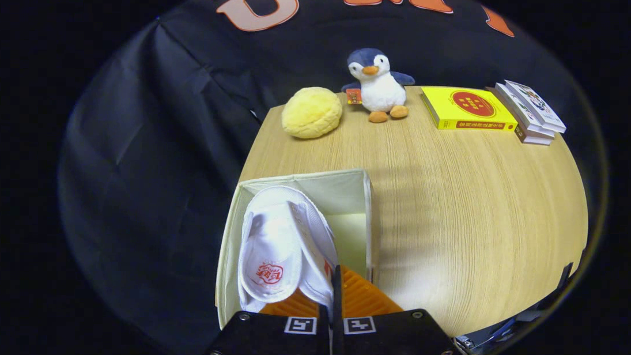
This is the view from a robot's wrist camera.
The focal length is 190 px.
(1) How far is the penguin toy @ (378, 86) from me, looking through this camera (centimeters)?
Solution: The depth is 38.0 centimetres.
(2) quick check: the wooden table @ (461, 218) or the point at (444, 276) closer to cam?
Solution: The nearer one is the point at (444, 276).
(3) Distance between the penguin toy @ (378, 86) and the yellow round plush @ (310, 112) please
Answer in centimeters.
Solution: Estimated: 17.5 centimetres.
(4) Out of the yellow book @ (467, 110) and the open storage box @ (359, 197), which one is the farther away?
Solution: The yellow book is the farther one.
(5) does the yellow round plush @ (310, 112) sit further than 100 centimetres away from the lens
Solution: nope
